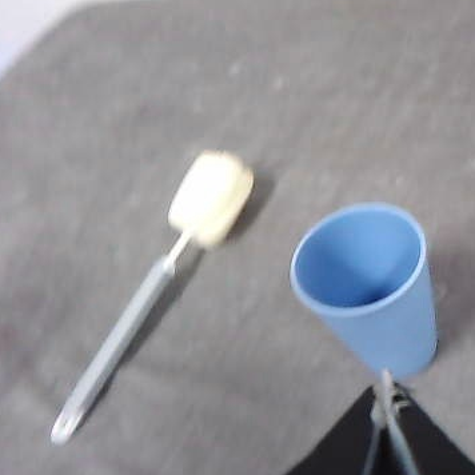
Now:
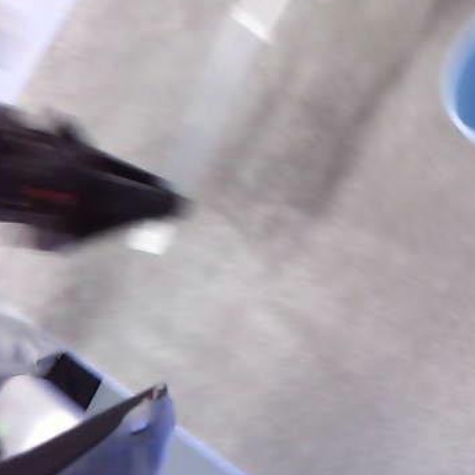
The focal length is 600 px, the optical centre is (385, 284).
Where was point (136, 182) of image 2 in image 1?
moved
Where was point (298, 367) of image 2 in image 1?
out of view
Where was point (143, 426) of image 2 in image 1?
on the gripper
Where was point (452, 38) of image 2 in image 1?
[290, 232]
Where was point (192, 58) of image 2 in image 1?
[40, 231]
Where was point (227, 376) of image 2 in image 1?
out of view
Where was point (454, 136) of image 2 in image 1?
[291, 309]
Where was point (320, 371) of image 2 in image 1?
out of view
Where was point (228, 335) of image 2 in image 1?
out of view
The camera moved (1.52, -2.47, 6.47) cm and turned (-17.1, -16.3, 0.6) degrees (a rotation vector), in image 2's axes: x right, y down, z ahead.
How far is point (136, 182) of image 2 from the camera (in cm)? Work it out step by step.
Same point in image 1: it moved, so can't triangulate
Estimated depth ≈ 33.7 cm
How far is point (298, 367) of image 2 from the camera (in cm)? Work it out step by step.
Same point in image 1: out of view, so can't triangulate
Estimated depth ≈ 40.2 cm
